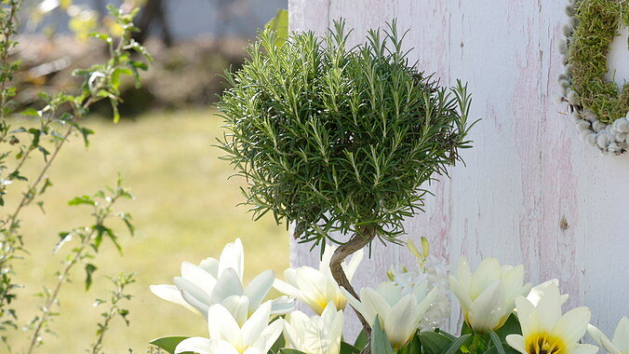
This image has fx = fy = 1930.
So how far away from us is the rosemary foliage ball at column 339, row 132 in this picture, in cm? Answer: Approximately 190.7 cm.
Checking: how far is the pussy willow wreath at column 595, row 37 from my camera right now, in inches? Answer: About 75.7 in from the camera.
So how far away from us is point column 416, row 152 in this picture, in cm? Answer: Somewhere near 192.2 cm.
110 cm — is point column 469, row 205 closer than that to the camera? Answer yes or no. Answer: No.
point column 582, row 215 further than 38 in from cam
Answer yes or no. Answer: Yes.
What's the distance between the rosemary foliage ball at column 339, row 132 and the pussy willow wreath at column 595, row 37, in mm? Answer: Estimated: 273 mm.
